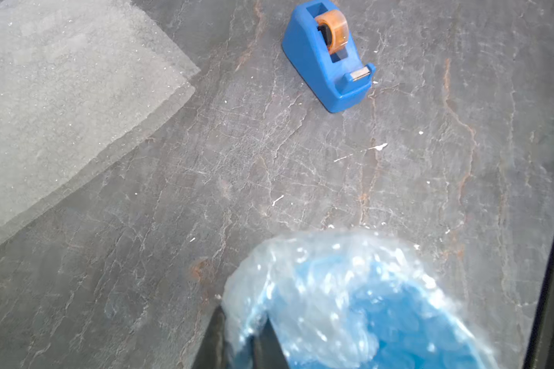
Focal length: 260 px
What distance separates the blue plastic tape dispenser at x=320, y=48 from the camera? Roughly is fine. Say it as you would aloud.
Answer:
two hundred eighty-five millimetres
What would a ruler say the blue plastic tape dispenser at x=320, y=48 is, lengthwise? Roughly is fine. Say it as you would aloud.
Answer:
one hundred twenty-four millimetres
